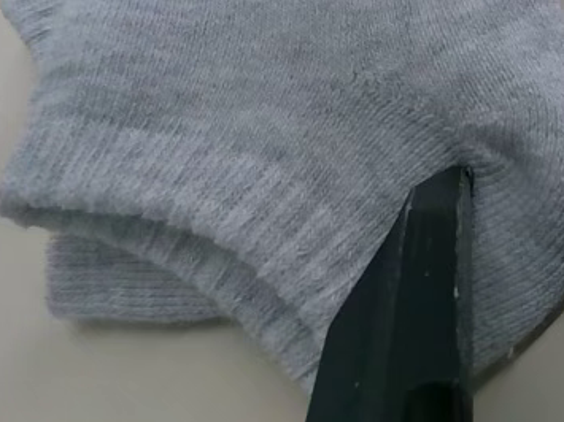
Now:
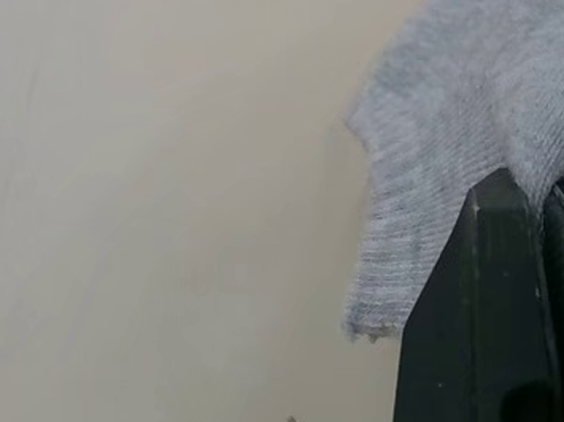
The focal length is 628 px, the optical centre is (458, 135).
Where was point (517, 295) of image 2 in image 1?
on the gripper
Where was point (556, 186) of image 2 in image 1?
on the gripper
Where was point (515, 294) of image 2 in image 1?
on the gripper
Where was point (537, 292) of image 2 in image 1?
on the gripper
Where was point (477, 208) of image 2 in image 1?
on the gripper
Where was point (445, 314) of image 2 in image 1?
on the gripper
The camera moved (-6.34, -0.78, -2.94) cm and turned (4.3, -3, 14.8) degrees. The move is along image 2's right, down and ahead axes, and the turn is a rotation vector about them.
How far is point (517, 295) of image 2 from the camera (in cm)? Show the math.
Same point in image 1: it moves with the camera, so can't triangulate
Depth ≈ 6.5 cm
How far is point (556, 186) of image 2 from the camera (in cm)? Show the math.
Same point in image 1: it moves with the camera, so can't triangulate
Depth ≈ 8.4 cm
